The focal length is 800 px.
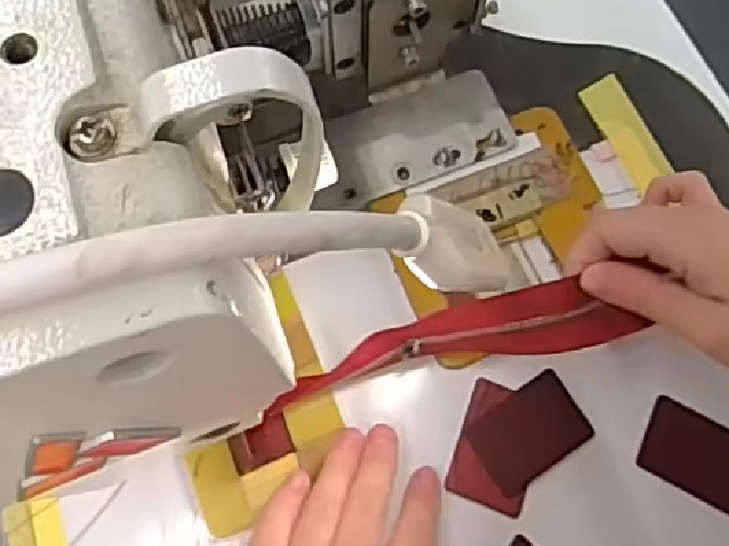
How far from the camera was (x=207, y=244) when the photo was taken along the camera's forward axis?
0.472 ft

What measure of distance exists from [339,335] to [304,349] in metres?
0.02

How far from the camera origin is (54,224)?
14.4cm

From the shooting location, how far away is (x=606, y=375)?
399 mm

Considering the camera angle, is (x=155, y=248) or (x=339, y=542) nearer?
(x=155, y=248)

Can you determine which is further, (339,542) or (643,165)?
(643,165)

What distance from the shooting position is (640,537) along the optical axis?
15.00 inches

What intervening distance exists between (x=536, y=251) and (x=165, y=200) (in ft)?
0.95

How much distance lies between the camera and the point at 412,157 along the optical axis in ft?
1.38

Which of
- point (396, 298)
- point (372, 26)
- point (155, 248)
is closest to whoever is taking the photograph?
point (155, 248)

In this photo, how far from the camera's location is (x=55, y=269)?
134 mm

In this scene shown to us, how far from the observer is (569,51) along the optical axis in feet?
1.46

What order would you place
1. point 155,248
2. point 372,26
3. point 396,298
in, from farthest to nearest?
1. point 396,298
2. point 372,26
3. point 155,248

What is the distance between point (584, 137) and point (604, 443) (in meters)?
0.16

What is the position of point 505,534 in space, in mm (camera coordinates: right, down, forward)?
(62, 111, 381)

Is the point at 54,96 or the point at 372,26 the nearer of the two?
the point at 54,96

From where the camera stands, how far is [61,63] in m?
0.15

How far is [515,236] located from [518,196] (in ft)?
0.07

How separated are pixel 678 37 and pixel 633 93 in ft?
0.17

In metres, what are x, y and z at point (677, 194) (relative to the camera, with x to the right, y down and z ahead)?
(0.147, -0.039, 0.376)

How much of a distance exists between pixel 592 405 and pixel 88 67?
30.8 cm

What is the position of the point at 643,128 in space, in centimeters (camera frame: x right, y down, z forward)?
(15.2, -8.0, 43.0)

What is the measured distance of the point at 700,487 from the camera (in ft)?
1.27
